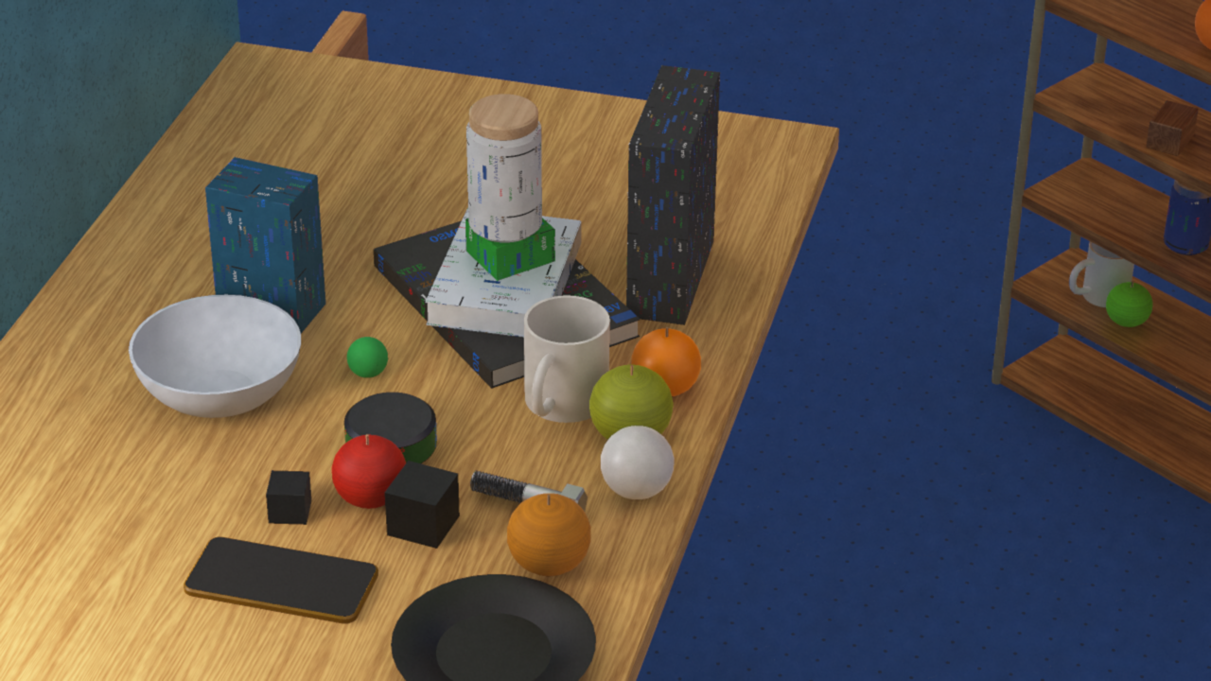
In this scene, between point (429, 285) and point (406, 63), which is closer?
point (429, 285)

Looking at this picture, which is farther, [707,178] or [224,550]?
[707,178]

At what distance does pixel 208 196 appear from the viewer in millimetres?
2533

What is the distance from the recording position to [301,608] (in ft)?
7.39

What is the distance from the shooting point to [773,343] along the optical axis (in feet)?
12.91

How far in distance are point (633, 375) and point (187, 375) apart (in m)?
0.44

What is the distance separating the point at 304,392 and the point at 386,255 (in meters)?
0.21

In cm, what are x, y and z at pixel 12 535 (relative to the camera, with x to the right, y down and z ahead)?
(-52.7, 17.4, 234.1)

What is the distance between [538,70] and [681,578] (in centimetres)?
137.1

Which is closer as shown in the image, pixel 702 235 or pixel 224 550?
pixel 224 550

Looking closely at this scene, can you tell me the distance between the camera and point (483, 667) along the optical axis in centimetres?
220.0

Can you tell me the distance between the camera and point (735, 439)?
3.75 meters

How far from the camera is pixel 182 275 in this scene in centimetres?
267.7

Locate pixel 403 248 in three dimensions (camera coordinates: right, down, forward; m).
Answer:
(-0.206, -0.094, 2.683)

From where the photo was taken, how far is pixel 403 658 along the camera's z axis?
7.194 feet

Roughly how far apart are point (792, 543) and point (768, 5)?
1.52 m

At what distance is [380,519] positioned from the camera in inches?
93.03
